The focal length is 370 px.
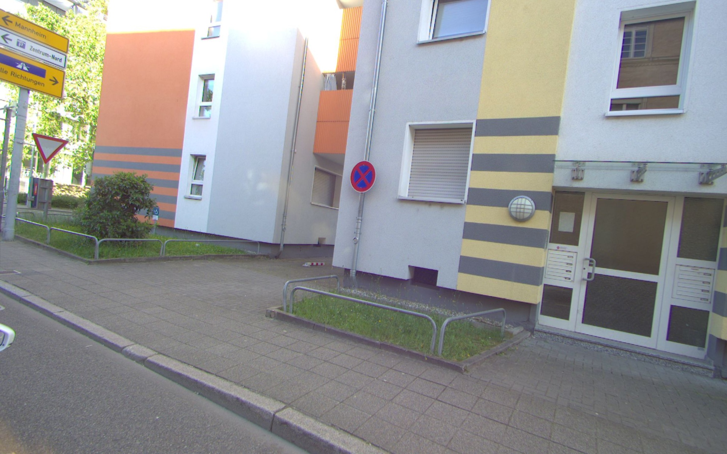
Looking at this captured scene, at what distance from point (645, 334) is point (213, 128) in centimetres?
1312

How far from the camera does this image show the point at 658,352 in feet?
17.2

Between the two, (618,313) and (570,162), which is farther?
(618,313)

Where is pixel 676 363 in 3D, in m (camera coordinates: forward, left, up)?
(4.91, -4.10, -1.60)

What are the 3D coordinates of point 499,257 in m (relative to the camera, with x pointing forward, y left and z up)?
(6.02, -2.17, -0.31)

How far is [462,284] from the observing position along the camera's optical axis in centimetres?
628

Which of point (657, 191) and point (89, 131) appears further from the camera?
point (89, 131)

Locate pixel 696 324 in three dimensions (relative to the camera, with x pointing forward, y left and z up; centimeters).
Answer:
(516, -457, -116)

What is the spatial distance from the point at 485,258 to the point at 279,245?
7.95 metres

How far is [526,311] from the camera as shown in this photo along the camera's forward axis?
19.4ft

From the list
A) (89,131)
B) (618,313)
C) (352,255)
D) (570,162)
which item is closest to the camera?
(570,162)

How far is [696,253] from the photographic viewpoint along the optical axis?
514 centimetres

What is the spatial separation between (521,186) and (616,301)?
2138mm

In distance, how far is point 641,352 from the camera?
5.19m

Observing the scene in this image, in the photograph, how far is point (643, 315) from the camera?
5.40 meters

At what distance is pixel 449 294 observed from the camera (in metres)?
6.55

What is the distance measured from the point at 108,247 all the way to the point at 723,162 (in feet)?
37.3

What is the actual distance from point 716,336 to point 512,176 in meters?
3.29

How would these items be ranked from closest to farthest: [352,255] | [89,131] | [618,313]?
1. [618,313]
2. [352,255]
3. [89,131]

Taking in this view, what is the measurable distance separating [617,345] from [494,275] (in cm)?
190

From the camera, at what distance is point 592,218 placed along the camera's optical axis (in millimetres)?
5765

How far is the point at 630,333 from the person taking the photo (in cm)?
549
